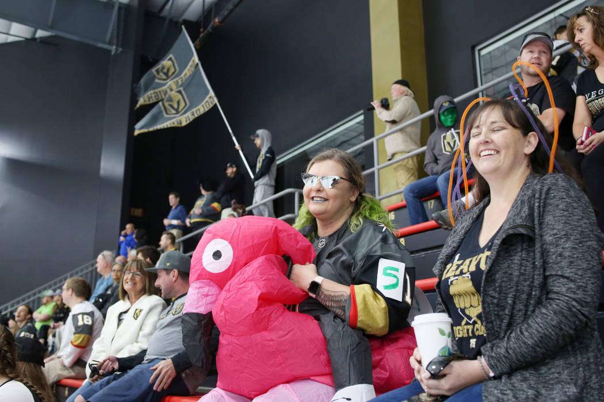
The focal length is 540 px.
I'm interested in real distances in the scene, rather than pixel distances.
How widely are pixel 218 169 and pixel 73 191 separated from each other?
3.08 m

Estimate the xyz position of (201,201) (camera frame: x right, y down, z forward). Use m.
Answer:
(-1.27, 0.01, 6.84)

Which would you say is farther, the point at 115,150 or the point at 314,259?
the point at 115,150

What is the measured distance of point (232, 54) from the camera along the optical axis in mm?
10422

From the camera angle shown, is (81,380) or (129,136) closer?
(81,380)

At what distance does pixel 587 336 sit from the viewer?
1.06 m

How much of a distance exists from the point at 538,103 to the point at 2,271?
34.0 feet

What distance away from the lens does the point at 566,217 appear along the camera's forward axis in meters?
1.11

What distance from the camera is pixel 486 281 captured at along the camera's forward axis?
1157 millimetres

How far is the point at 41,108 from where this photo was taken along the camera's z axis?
11.2 meters

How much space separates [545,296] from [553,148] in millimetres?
406

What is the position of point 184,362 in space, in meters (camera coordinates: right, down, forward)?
(-0.48, 0.66, 2.19)

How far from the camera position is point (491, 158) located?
134 cm

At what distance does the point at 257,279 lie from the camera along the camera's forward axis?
58.6 inches

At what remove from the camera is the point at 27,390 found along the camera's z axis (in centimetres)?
208

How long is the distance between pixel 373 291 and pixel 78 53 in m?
11.6

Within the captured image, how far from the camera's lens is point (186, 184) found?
445 inches

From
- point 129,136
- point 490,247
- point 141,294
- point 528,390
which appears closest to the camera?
point 528,390

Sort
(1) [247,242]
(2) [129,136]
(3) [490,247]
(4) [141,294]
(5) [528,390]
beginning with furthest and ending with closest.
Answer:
1. (2) [129,136]
2. (4) [141,294]
3. (1) [247,242]
4. (3) [490,247]
5. (5) [528,390]

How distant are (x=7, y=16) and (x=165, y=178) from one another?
400cm

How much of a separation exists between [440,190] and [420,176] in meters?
2.19

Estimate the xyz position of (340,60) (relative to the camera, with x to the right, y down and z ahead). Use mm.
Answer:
(537, -1954, 7484)

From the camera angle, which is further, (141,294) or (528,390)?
(141,294)
